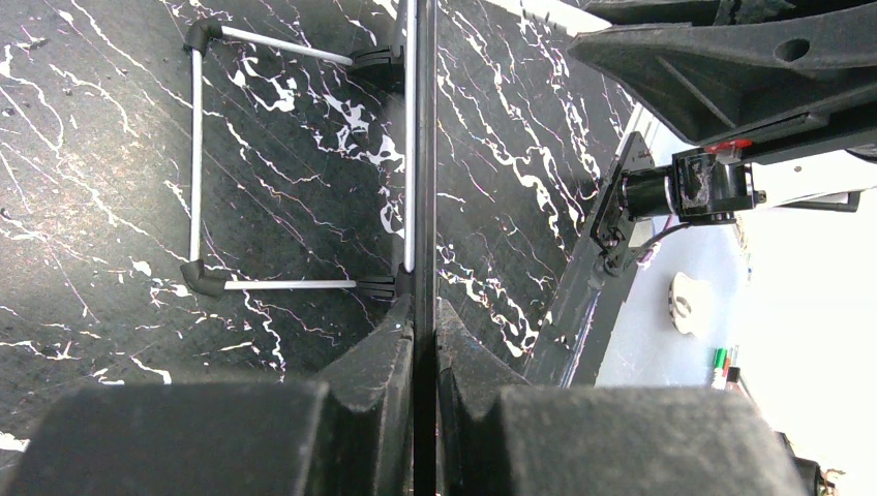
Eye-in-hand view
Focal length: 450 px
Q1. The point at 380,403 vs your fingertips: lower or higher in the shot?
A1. lower

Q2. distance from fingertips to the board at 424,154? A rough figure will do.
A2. 54 mm

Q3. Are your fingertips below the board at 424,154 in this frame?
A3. yes

